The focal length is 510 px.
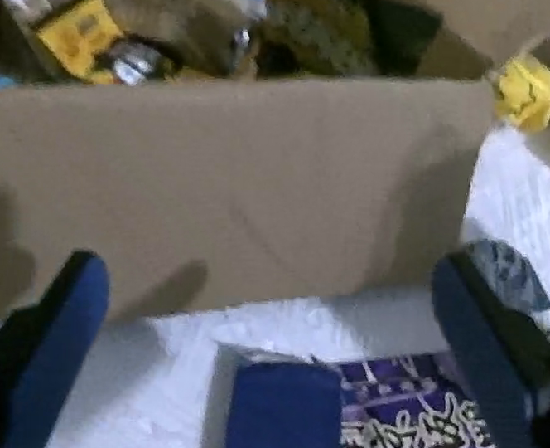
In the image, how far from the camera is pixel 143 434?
212 mm

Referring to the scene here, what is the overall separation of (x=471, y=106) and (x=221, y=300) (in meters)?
0.16

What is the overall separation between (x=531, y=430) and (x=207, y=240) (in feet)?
0.58

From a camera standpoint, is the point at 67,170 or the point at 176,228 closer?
the point at 67,170

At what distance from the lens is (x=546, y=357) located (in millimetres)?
78

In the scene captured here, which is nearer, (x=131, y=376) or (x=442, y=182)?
(x=131, y=376)

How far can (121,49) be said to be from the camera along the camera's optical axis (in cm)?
25.7

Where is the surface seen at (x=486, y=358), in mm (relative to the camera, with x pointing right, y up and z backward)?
(38, -26, -85)

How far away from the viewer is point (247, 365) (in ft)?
0.78

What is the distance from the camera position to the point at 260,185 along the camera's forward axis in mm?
225

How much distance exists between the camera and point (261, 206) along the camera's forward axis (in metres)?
0.23

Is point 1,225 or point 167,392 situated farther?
point 167,392

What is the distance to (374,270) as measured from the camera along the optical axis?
0.899 feet

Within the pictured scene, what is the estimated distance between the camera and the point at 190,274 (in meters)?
0.23

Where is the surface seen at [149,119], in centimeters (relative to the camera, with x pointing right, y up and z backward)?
(-4.8, 3.9, -18.5)

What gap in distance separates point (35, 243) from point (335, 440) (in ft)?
0.50

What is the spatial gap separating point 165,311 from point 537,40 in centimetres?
24.6

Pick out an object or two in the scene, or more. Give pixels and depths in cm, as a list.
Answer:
- box (203,166): 20.8 cm
